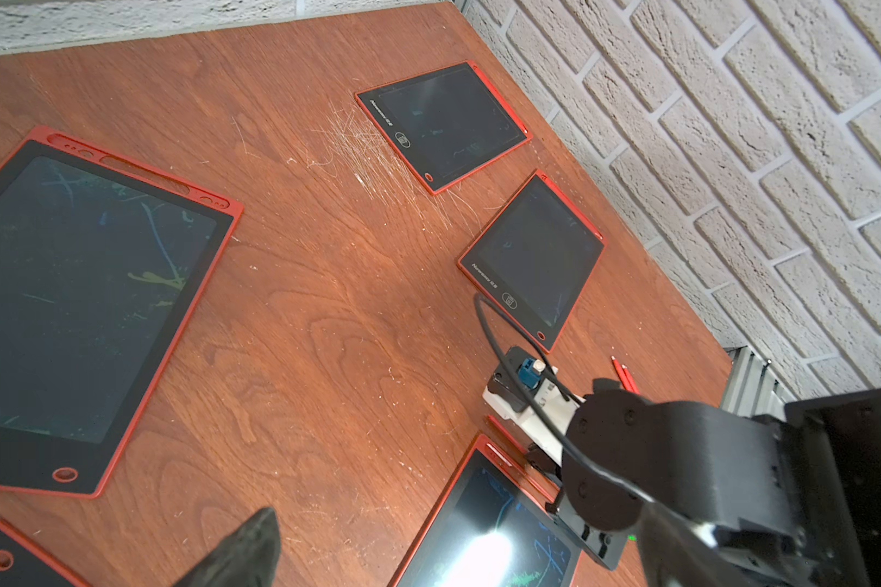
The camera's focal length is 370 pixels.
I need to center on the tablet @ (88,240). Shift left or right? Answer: left
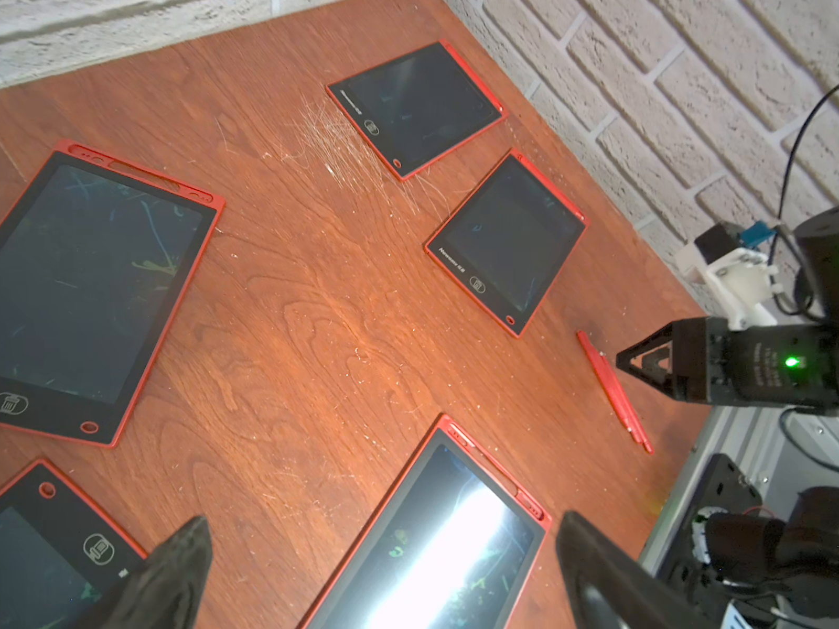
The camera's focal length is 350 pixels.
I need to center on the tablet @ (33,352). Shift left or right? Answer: left
